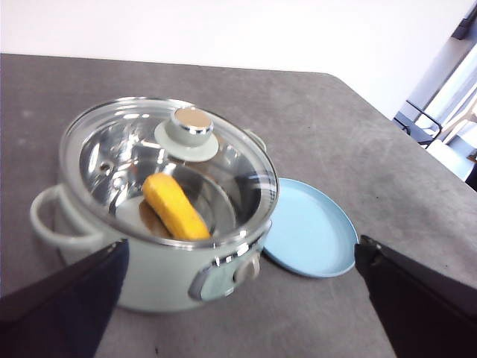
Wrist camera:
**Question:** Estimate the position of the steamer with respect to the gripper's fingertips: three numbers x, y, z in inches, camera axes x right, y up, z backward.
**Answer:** -3.7, -1.0, -10.6

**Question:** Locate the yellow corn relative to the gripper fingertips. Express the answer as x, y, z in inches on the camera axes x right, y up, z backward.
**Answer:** -3.2, -0.2, -10.4

